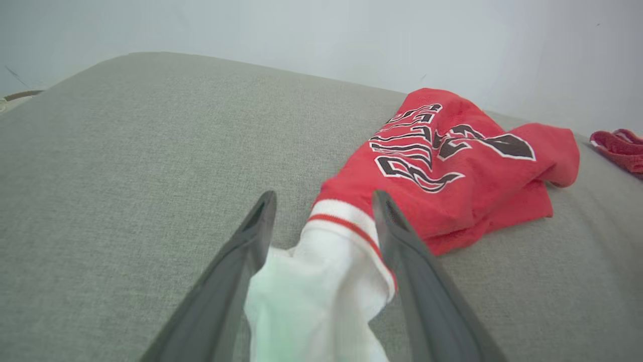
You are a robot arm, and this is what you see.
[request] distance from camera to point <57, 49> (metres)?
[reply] 0.50 meters
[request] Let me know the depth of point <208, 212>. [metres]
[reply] 0.17 meters
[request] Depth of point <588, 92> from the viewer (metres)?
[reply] 0.62 meters
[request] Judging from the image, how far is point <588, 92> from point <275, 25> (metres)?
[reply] 0.84 meters
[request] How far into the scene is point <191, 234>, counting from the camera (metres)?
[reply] 0.15 meters
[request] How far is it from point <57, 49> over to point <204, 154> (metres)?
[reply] 0.66 meters
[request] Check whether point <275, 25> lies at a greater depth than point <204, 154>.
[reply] yes
